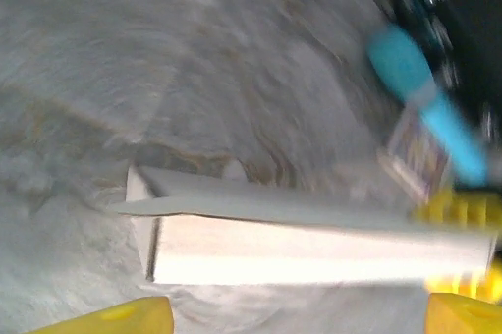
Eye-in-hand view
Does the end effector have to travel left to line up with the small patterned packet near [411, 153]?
No
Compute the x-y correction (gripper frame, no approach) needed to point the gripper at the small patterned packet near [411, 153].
Right by 4.6 inches, then down by 3.2 inches
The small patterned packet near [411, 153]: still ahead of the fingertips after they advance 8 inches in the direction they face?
Yes
